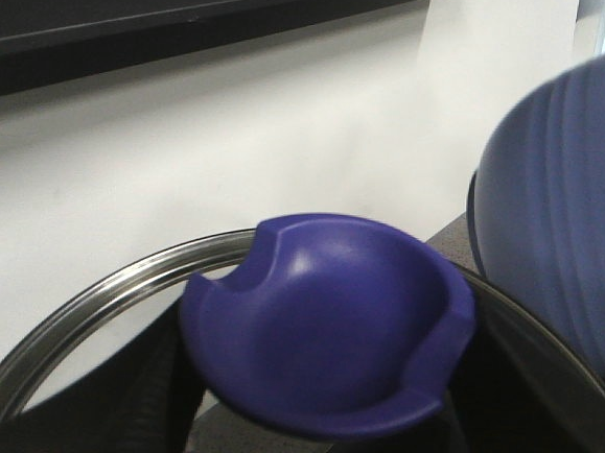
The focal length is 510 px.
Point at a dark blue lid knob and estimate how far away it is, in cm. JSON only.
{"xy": [328, 322], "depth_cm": 10.6}
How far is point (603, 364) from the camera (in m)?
0.20
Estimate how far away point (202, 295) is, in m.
0.10
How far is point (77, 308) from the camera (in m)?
0.15
